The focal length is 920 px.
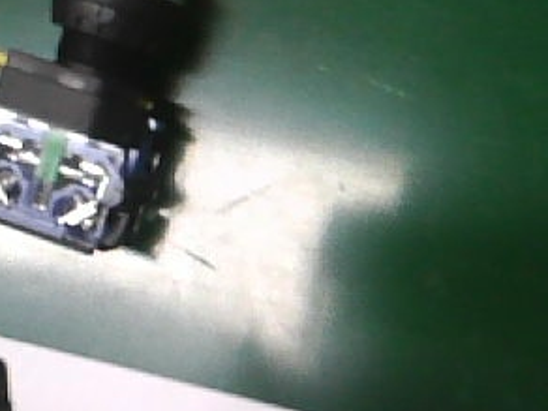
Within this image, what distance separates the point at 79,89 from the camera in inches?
8.04

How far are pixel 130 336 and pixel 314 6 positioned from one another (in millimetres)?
94

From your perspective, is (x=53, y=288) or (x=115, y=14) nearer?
(x=115, y=14)

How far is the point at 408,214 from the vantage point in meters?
0.223

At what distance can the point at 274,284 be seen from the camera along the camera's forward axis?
227mm

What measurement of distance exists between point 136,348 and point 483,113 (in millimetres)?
102

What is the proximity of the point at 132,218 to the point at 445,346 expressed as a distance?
81 millimetres

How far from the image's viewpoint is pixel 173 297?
0.754 ft

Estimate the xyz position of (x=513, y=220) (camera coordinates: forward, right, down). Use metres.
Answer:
(0.219, 0.057, 0.004)

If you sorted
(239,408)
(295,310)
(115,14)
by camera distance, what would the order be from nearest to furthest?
1. (115,14)
2. (295,310)
3. (239,408)

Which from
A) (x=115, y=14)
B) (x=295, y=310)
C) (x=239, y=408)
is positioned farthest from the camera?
(x=239, y=408)

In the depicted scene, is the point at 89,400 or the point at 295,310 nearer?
the point at 295,310

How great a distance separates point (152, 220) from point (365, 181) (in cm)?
5.4

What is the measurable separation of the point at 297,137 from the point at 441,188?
3.7 centimetres

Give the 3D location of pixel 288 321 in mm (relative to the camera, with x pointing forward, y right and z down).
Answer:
(226, 3, 28)

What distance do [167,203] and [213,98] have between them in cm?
2.9

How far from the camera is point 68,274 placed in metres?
0.233

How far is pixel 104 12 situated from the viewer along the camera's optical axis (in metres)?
0.204

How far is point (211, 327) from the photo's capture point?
0.749ft

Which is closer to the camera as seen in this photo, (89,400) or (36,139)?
(36,139)

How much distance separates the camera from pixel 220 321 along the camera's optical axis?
22.8 centimetres

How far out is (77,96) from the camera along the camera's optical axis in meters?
0.204

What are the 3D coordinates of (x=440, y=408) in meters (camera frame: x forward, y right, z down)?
(0.220, 0.039, 0.048)
